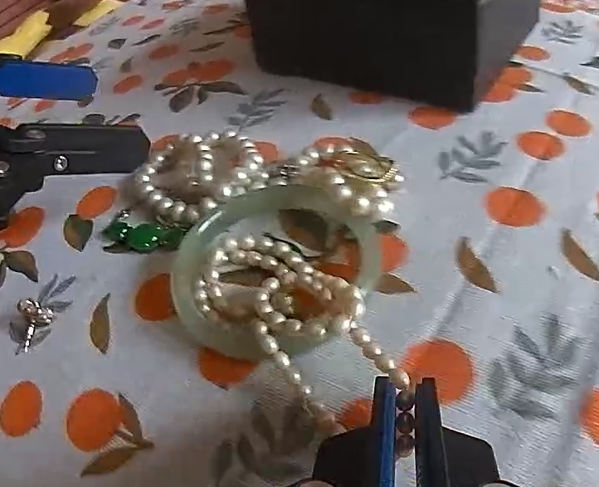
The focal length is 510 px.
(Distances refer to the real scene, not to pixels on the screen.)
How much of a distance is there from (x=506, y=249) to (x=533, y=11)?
17.7cm

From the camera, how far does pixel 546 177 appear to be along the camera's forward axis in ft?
0.597

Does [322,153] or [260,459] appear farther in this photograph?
[322,153]

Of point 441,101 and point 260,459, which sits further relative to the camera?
point 441,101

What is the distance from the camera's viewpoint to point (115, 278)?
18.5cm

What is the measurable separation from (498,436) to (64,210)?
20.3 centimetres

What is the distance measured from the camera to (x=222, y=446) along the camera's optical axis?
13.3 centimetres

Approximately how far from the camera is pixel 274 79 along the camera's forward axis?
0.266 m

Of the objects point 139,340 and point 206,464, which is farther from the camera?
point 139,340

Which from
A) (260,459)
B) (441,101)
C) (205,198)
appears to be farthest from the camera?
(441,101)

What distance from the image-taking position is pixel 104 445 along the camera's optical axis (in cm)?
13.9

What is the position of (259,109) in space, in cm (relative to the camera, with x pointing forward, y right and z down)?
(24.7, -2.1, -6.6)

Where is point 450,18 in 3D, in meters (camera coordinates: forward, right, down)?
(0.188, 0.058, -0.093)

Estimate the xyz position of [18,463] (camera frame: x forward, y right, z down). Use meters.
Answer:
(0.138, -0.096, 0.068)

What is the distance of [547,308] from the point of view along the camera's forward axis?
0.469 ft

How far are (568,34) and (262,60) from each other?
0.187 metres

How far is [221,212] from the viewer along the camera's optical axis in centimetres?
18.7

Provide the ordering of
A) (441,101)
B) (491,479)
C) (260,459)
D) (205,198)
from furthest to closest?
(441,101) → (205,198) → (260,459) → (491,479)

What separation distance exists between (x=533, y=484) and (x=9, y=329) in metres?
0.190

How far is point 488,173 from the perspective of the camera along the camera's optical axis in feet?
0.618

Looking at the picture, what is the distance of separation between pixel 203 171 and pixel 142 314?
0.063 m

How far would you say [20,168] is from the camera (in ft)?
0.460

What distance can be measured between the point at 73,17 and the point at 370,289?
2.061ft
